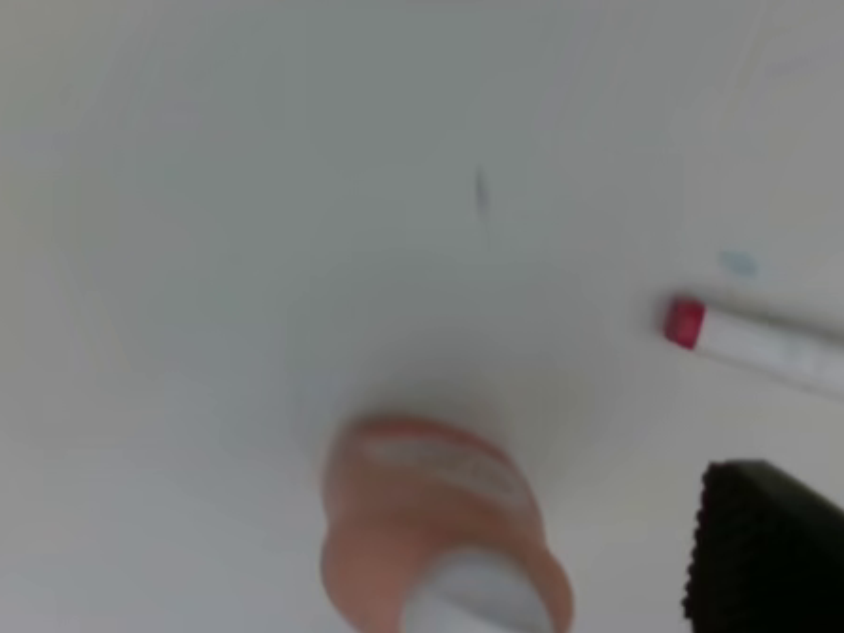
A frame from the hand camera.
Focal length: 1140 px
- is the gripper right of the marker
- No
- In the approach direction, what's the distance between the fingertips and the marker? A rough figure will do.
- About 157 millimeters
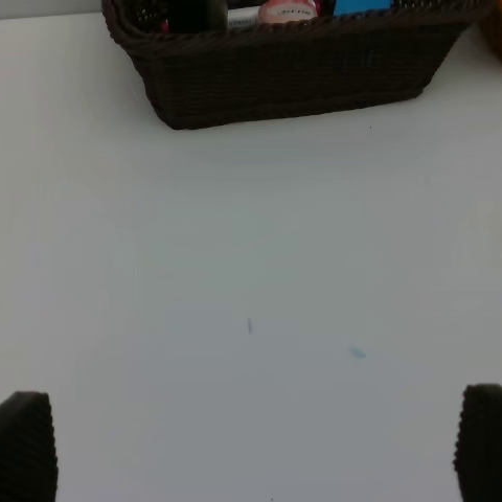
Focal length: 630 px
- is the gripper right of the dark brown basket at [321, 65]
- No
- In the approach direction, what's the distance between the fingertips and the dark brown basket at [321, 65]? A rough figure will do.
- About 399 millimeters
